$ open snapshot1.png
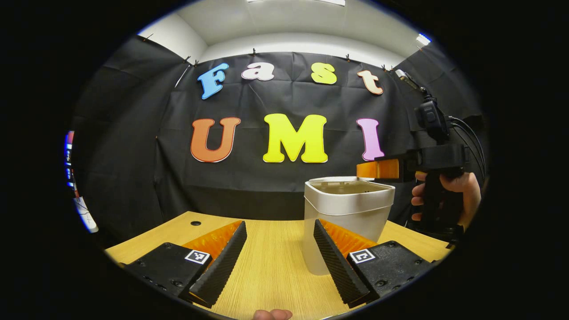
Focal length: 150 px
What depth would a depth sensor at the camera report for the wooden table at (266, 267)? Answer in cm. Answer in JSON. {"value_cm": 28.7}
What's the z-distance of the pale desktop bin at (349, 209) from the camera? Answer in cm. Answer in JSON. {"value_cm": 19.9}
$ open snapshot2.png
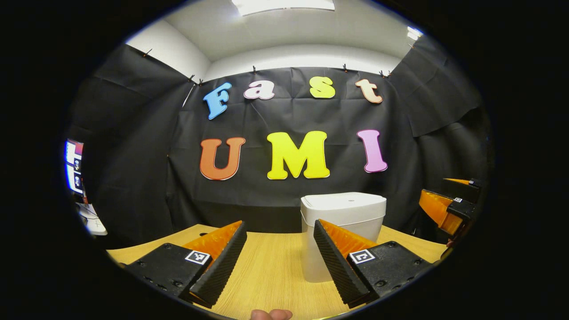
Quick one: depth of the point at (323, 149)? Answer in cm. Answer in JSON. {"value_cm": 70.3}
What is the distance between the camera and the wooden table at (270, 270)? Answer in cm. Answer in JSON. {"value_cm": 31.2}
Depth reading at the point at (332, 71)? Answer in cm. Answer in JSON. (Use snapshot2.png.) {"value_cm": 82.2}
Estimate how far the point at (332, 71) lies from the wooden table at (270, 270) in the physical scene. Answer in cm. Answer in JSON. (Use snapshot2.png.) {"value_cm": 134.2}
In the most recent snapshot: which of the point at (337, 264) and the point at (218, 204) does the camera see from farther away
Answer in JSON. {"value": "point at (218, 204)"}
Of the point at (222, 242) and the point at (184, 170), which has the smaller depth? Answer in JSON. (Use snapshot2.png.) {"value": "point at (222, 242)"}
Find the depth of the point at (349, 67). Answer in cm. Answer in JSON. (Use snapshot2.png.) {"value_cm": 84.2}
